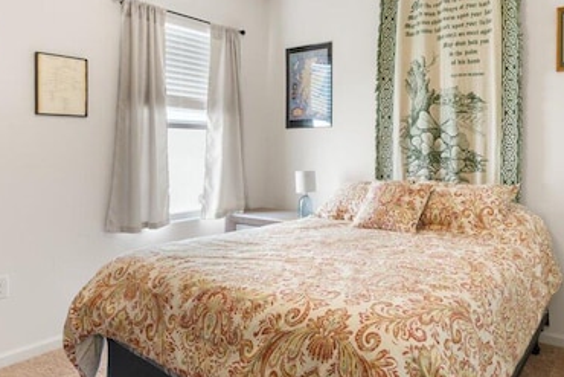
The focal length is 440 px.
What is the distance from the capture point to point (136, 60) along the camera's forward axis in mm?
3149

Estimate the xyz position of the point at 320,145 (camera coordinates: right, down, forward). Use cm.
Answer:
(35, -37, 376)

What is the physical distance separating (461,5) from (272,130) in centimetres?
201

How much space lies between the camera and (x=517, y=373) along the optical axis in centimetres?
202

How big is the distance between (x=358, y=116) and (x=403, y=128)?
1.47 feet

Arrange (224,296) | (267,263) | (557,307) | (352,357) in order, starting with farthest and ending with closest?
(557,307) > (267,263) > (224,296) > (352,357)

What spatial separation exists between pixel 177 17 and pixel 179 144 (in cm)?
97

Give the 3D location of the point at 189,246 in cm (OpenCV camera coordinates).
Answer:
(-42, 27, 221)

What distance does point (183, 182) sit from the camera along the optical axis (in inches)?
146

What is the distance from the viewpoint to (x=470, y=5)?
2.78 metres

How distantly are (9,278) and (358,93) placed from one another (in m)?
2.57

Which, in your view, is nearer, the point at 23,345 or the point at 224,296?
the point at 224,296

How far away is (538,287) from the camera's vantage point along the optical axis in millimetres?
2090

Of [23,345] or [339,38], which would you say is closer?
[23,345]

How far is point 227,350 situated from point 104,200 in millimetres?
2008

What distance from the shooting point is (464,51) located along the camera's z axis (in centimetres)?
284

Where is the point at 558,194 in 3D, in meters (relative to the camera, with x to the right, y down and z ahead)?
(1.74, 0.04, 2.56)

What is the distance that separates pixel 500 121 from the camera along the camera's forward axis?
106 inches

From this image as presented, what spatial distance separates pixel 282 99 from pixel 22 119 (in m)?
2.00

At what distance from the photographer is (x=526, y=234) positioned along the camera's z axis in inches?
90.4

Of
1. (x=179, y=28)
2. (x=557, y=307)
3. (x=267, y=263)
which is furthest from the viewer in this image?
(x=179, y=28)

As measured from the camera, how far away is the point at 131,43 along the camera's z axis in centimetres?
314

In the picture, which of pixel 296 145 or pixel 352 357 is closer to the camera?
pixel 352 357
